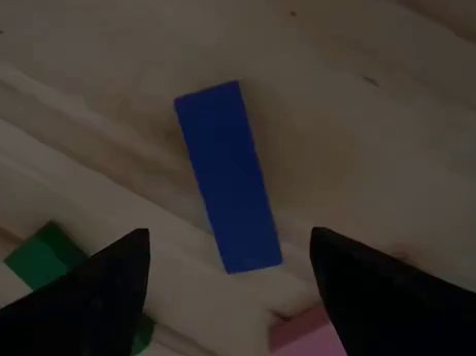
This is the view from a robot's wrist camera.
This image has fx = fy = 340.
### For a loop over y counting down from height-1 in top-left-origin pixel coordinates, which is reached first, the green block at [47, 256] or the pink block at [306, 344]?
The pink block

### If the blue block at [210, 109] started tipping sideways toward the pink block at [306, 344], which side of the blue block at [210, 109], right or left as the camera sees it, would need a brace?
Right

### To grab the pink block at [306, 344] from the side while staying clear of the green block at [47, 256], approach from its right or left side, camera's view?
Right

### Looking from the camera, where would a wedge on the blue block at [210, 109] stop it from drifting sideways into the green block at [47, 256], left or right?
Left

